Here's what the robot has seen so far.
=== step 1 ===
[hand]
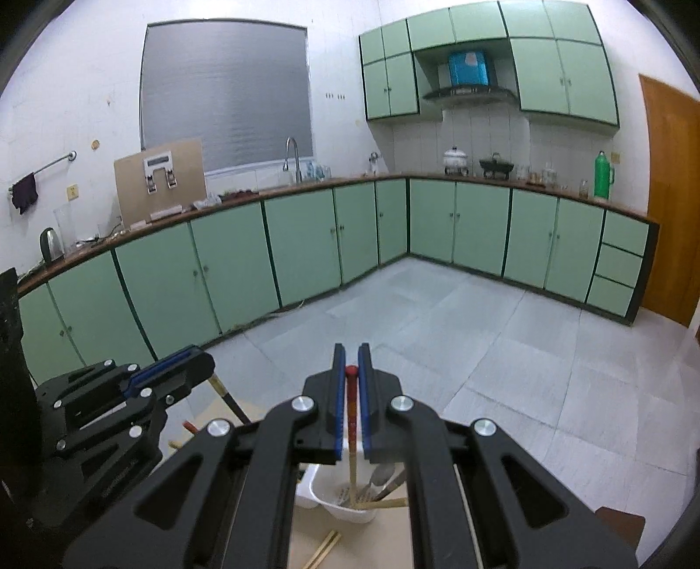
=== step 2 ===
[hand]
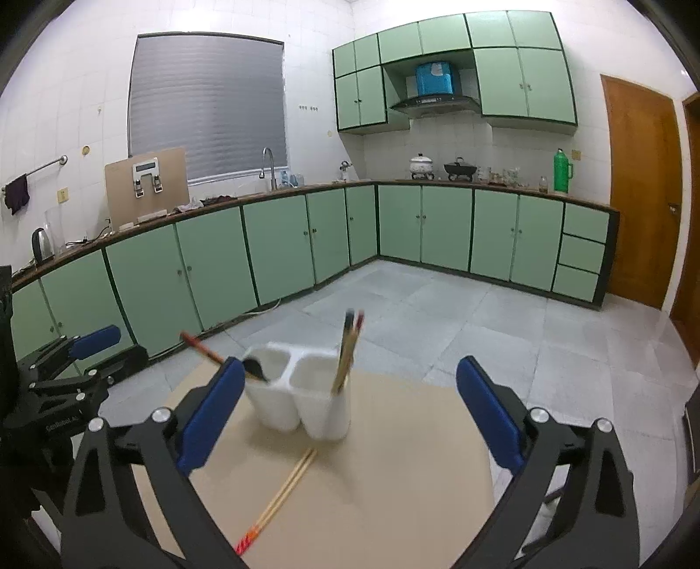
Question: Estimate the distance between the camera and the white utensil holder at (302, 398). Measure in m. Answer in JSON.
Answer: {"answer_m": 0.30}

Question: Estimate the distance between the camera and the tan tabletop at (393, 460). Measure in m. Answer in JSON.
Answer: {"answer_m": 0.31}

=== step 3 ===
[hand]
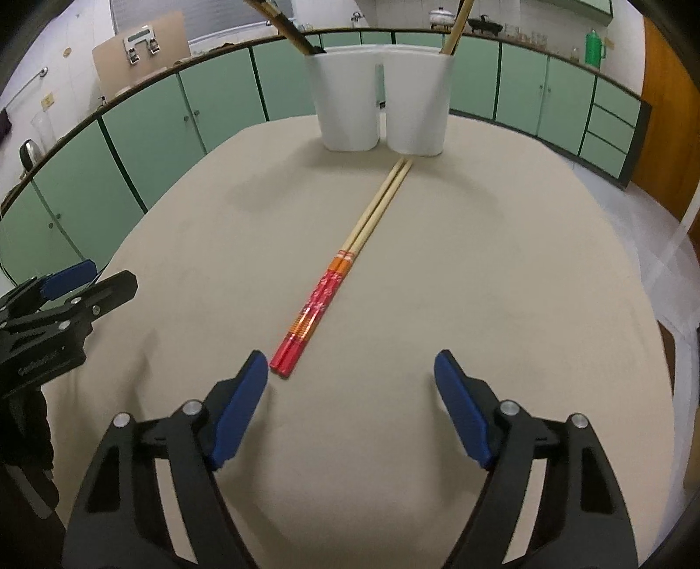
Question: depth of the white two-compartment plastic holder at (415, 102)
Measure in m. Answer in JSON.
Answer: {"answer_m": 0.22}

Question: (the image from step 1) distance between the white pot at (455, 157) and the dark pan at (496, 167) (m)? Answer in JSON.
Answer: {"answer_m": 0.39}

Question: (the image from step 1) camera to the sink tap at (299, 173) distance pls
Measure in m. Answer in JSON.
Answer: {"answer_m": 1.91}

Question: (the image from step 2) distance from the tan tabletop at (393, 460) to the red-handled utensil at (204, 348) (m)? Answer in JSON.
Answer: {"answer_m": 0.29}

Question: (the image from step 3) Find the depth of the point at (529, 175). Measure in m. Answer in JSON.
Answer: {"answer_m": 0.24}

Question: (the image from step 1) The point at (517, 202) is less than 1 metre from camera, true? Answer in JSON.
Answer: {"answer": false}

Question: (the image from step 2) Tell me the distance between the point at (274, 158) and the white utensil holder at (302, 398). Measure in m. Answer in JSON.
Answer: {"answer_m": 2.30}

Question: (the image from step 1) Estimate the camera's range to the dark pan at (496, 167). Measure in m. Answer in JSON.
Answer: {"answer_m": 1.73}

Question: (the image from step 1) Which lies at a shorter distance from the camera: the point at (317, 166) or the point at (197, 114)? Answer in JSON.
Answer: {"answer": "point at (197, 114)"}

